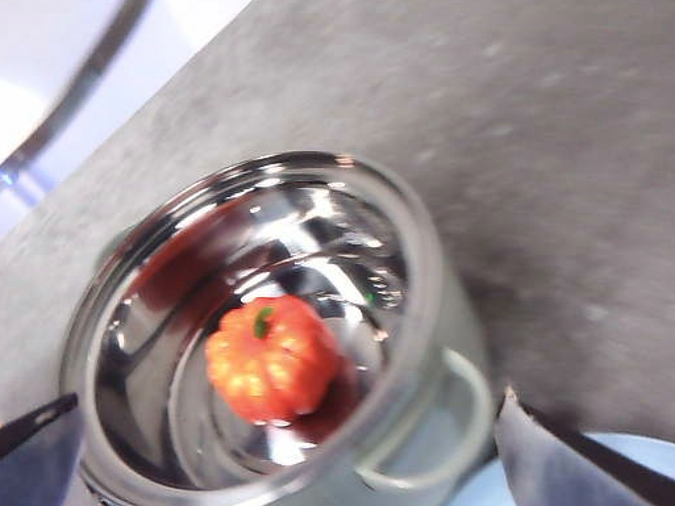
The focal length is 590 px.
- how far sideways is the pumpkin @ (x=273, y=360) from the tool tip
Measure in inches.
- That's 0.4 in to the left.
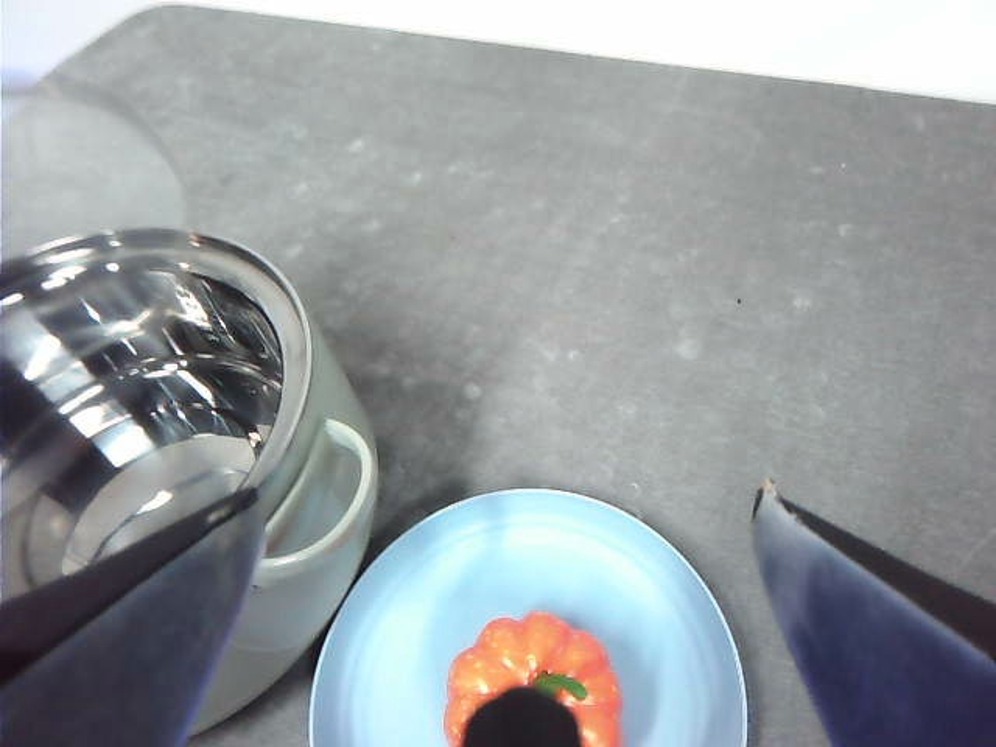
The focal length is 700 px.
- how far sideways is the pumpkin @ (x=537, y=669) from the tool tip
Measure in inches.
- That's 0.5 in to the right.
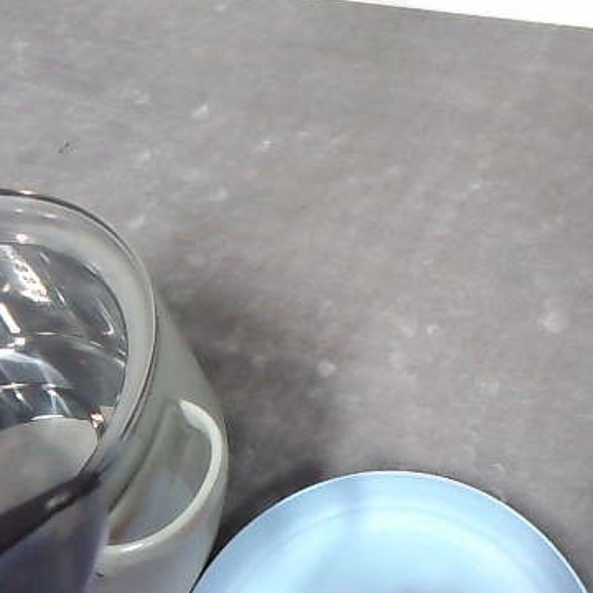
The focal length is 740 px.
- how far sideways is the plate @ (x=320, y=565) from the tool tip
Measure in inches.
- That's 0.9 in to the left.
